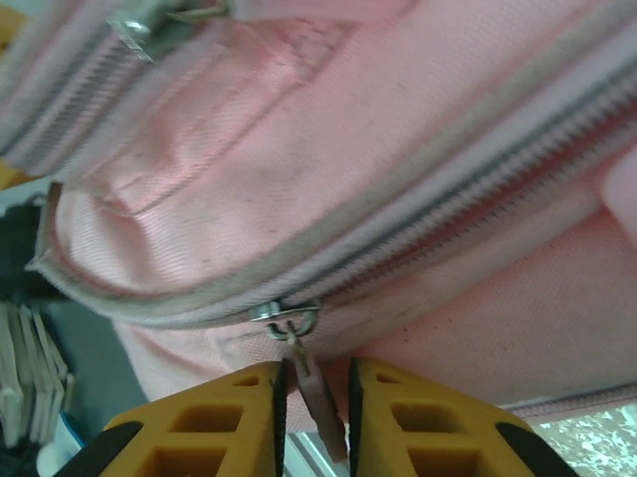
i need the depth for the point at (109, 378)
543 mm.

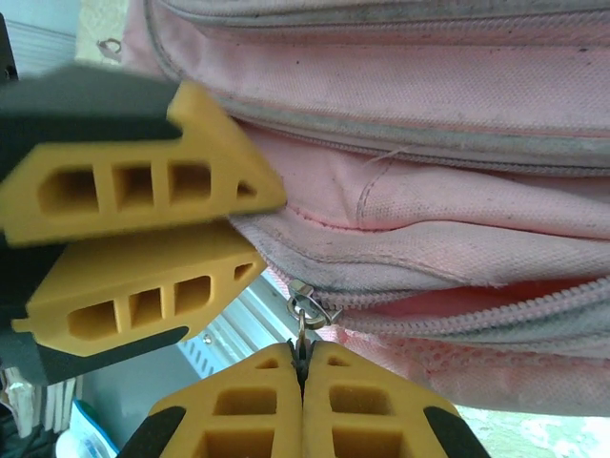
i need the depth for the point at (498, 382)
102 mm.

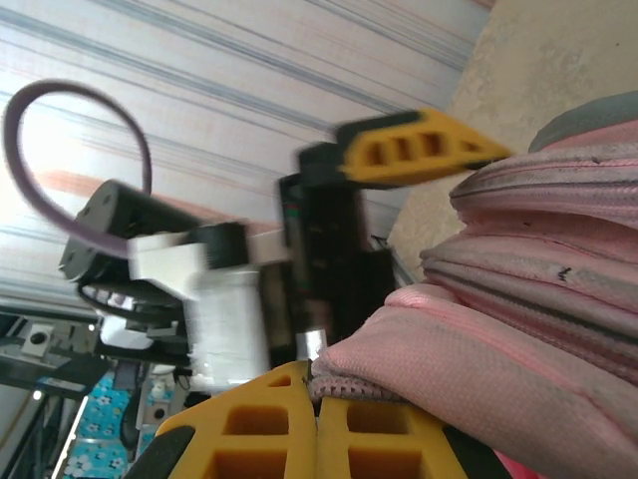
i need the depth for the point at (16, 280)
723 mm.

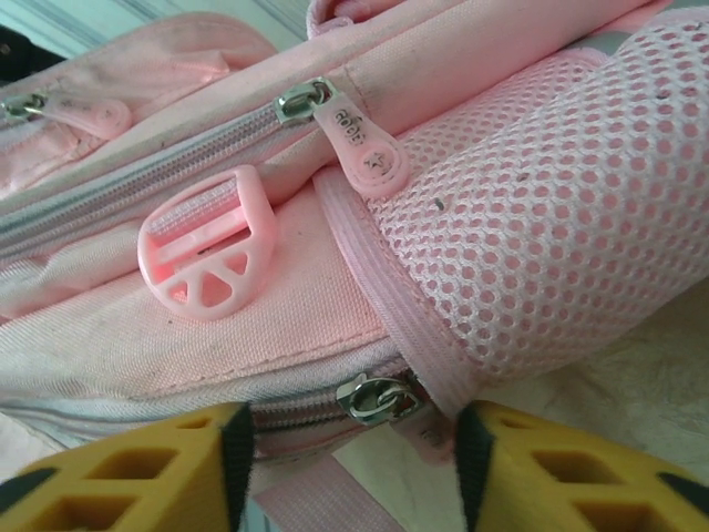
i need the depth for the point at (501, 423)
79 mm.

